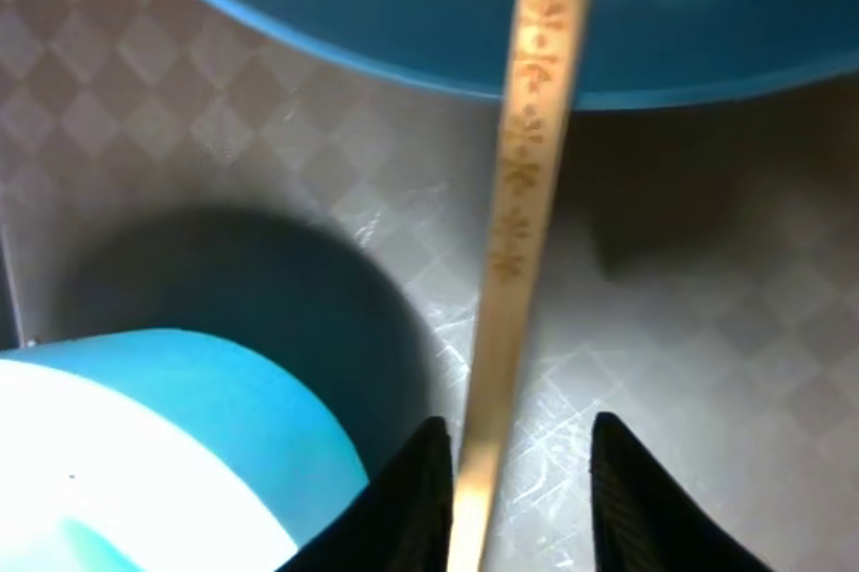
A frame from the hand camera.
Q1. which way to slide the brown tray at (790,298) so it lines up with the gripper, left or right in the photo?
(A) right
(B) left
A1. (B) left

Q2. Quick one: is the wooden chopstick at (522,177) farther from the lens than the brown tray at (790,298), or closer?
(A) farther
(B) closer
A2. (B) closer

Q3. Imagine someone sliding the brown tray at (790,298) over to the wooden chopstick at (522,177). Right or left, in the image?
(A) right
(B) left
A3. (B) left

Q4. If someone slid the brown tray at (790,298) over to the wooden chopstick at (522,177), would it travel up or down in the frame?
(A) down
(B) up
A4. (B) up

